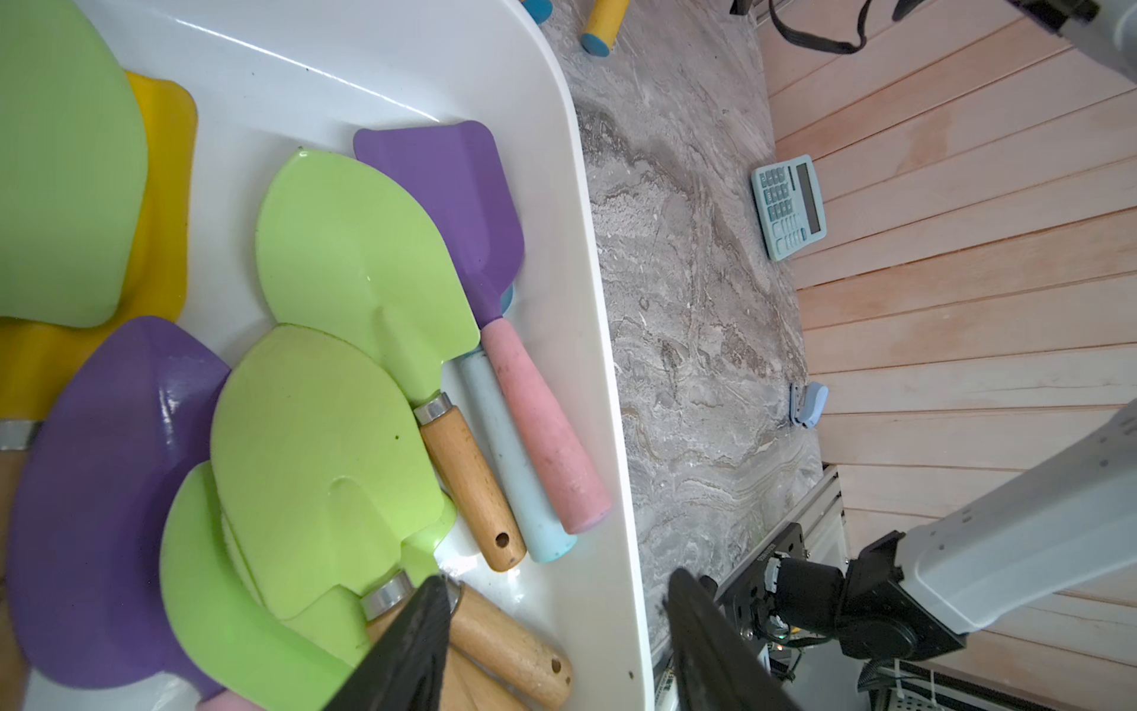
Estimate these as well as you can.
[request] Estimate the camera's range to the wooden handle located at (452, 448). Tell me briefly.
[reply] Roughly 7.2 in.
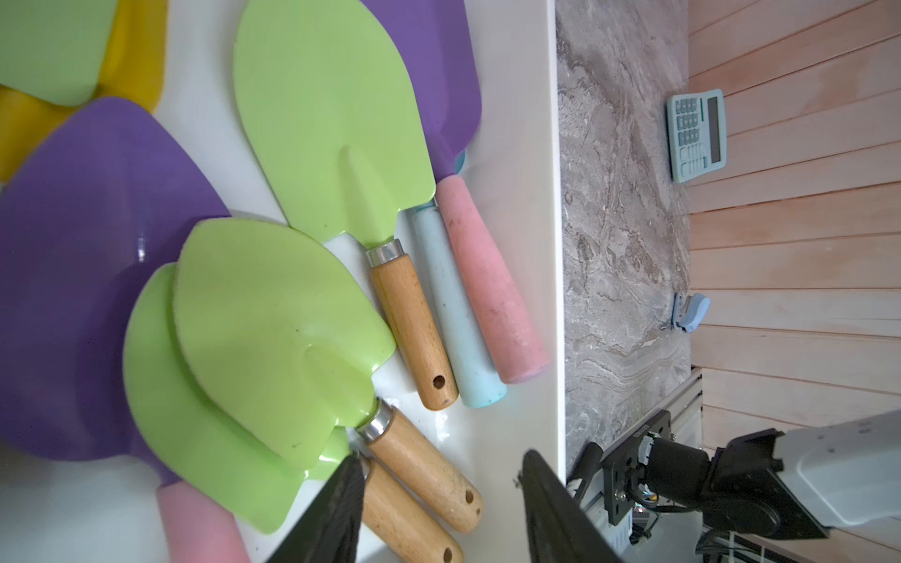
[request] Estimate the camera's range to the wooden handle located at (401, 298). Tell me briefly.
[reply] Roughly 6.1 in.
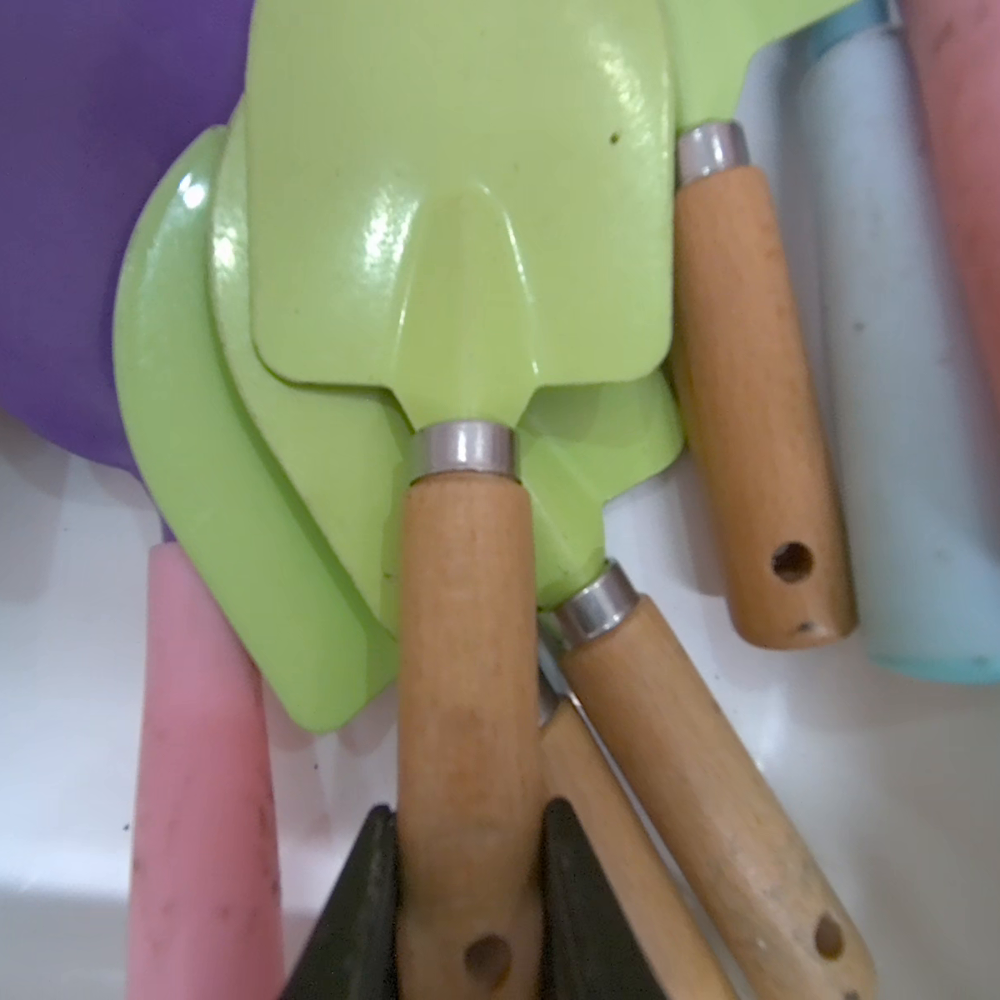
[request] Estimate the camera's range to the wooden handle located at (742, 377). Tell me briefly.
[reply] Roughly 3.8 in.
